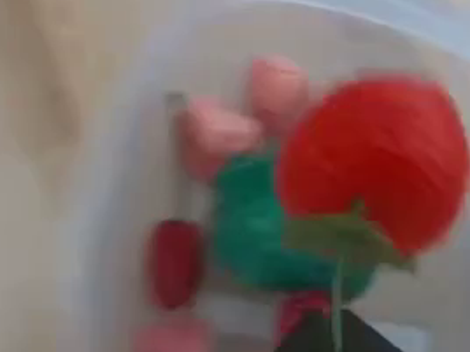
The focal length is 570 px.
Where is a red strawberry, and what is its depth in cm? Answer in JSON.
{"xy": [377, 161], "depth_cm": 11.1}
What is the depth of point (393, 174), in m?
0.111
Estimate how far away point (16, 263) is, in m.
0.185
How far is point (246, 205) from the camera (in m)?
0.162
